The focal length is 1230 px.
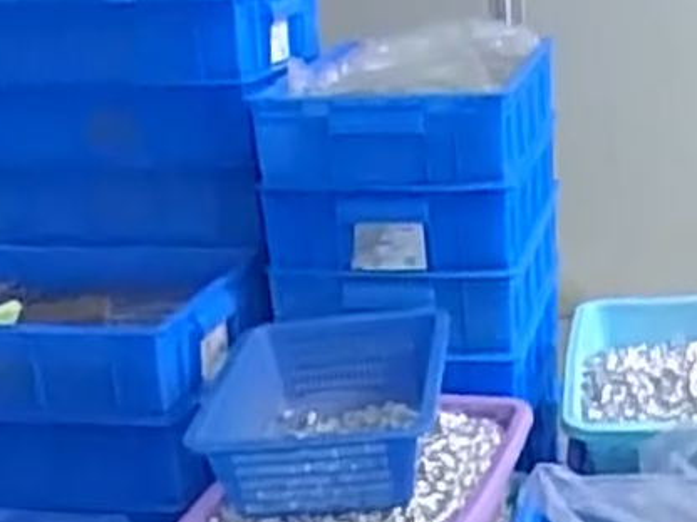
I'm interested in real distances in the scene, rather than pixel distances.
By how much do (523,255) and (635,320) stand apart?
11.64 inches

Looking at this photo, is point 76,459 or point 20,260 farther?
point 20,260

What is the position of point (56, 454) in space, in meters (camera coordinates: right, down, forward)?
(-0.325, 0.216, 1.402)

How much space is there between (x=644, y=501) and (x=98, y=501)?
0.637 m

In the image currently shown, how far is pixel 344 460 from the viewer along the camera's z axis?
113.9 centimetres

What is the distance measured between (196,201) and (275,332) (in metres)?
0.265

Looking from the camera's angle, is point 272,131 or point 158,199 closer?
point 272,131

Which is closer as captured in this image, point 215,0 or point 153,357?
point 153,357

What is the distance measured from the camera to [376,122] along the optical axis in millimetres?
1352

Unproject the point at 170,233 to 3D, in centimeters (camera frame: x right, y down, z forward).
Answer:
(-23.0, -3.6, 162.4)

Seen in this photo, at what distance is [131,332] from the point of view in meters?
1.361

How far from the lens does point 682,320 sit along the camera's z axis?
158.9 centimetres

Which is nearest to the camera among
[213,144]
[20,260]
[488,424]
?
[488,424]

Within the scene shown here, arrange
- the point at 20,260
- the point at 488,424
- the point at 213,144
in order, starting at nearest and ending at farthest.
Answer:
1. the point at 488,424
2. the point at 213,144
3. the point at 20,260

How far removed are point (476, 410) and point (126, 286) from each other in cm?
53.5

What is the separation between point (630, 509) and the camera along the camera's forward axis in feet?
3.364

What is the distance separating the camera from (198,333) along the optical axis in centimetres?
140.2

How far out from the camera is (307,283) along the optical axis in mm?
1512

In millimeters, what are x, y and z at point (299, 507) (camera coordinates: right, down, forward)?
(-47, 235, 1174)

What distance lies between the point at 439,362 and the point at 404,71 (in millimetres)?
386

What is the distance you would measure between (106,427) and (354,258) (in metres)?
0.339

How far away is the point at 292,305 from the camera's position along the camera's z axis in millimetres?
1536

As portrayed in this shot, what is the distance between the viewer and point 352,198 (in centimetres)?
141.6
